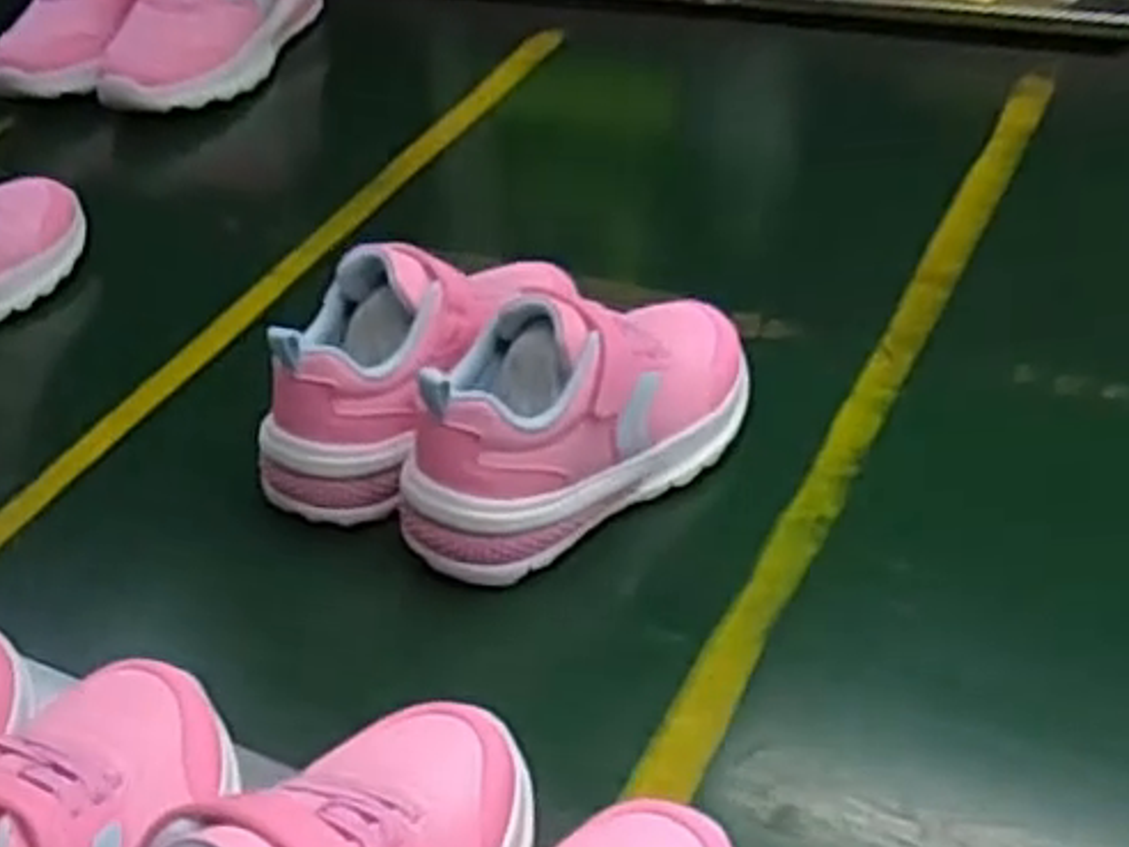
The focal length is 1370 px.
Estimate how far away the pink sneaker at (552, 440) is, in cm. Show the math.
Opposite edges: (397, 517), (733, 320)
True span across the view ~ 17.4 cm
Span in the image = sqrt((733 - 397)**2 + (517 - 320)**2) = 389 px
Depth = focal length * true span / span in the image = 1370 * 17.4 / 389 = 61.3 cm
